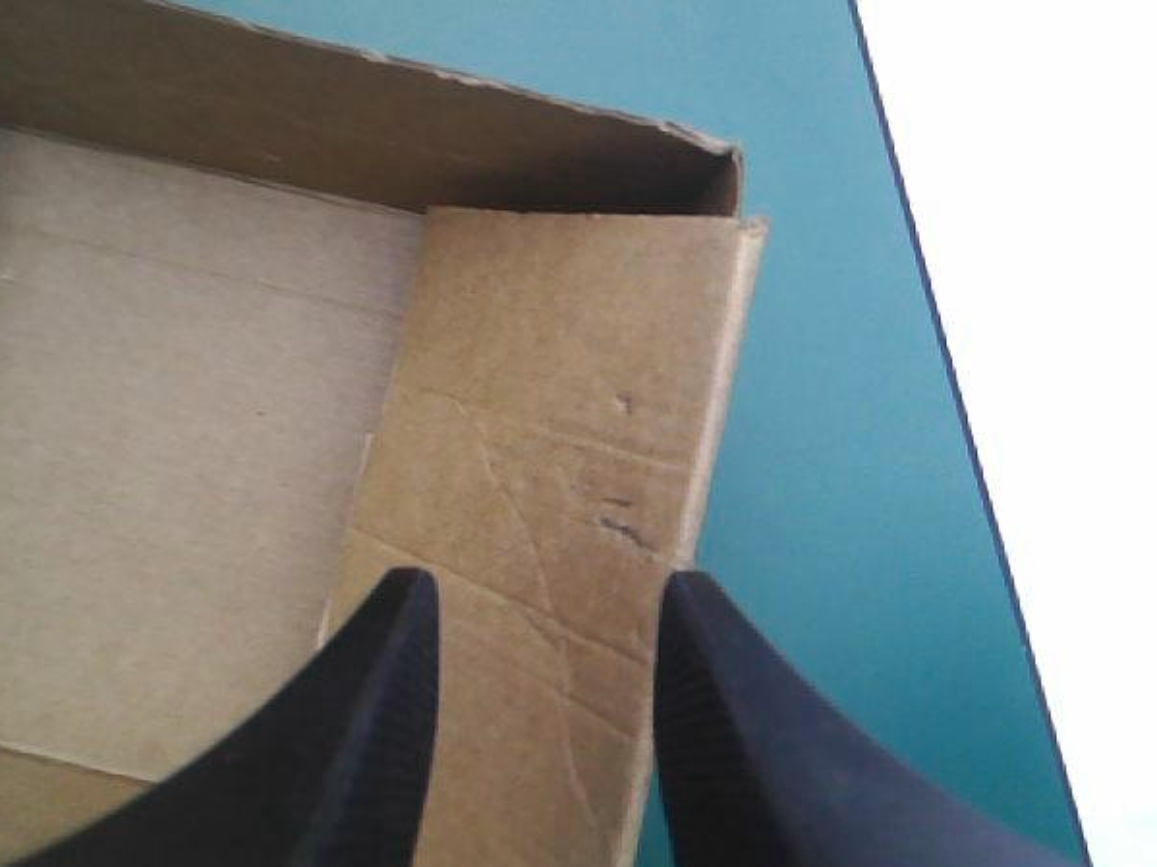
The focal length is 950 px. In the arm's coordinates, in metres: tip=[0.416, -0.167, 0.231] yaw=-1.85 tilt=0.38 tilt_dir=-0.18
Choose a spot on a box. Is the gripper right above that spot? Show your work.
Box: at (292, 317)
Going straight down, the gripper lands at: (560, 503)
Offset right in the image ≈ -0.081 m
Offset up in the image ≈ 0.055 m
Image right, in the arm's axes = (cos(yaw), sin(yaw)) = (cos(-1.85), sin(-1.85)) = (-0.276, -0.961)
Image up, in the arm's axes = (-sin(yaw), cos(yaw)) = (0.961, -0.276)
Move = offset right · image right + offset up · image up = -0.081 · (-0.276, -0.961) + 0.055 · (0.961, -0.276) = (0.075, 0.063) m
Target = tip + move = (0.416, -0.167) + (0.075, 0.063) = (0.491, -0.104) m
Distance to move = √(0.075² + 0.063²) = 0.098 m
Lined up (within 0.02 m)? 0.098 ≥ 0.02, so no
